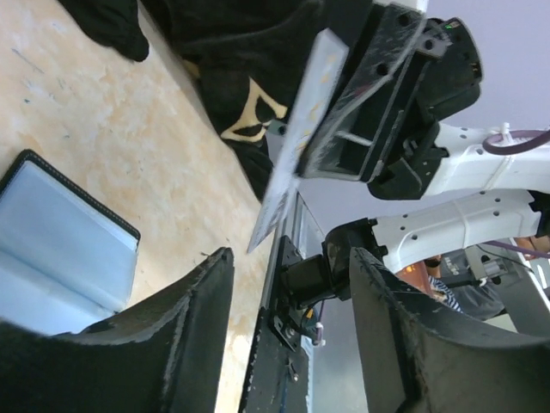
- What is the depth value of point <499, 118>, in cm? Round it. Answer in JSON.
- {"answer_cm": 68}
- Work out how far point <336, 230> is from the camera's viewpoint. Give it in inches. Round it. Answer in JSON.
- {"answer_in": 20}
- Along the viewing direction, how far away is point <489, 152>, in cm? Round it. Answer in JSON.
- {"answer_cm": 35}
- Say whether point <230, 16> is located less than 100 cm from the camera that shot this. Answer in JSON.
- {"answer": true}
